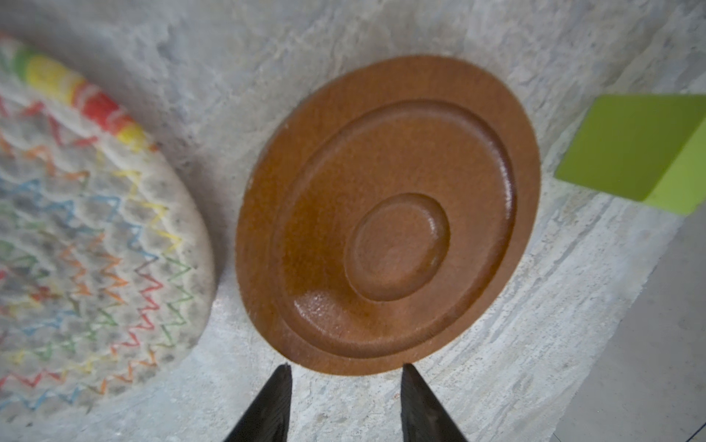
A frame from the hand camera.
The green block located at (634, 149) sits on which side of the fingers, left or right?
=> right
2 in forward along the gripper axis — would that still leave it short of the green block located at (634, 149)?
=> nope
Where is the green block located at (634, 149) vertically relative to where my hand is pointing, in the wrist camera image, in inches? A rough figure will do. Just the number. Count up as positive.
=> +3
